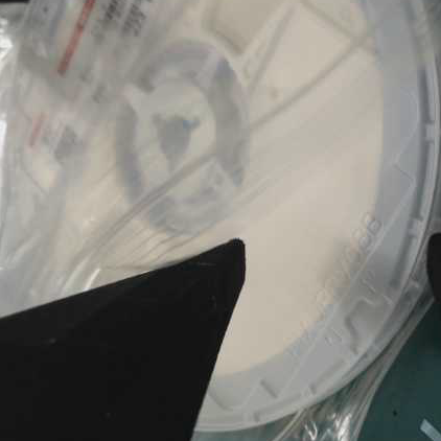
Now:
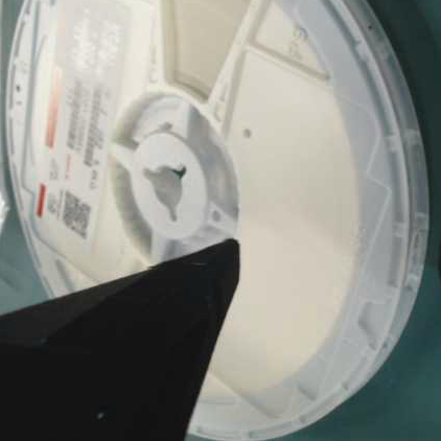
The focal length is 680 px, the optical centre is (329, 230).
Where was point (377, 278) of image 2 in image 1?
moved
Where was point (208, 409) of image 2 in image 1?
out of view
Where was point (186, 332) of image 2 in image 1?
on the gripper
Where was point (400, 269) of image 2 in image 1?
moved
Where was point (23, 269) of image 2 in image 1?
out of view
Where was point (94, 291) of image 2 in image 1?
on the gripper
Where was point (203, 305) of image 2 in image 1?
on the gripper
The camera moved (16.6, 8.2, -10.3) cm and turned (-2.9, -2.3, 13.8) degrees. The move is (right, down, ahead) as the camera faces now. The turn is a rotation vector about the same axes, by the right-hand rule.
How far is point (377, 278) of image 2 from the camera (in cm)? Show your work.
Match in image 1: it moved, so can't triangulate
Estimated depth ≈ 18.4 cm
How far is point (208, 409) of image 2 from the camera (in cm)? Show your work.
Match in image 1: out of view, so can't triangulate
Estimated depth ≈ 23.6 cm
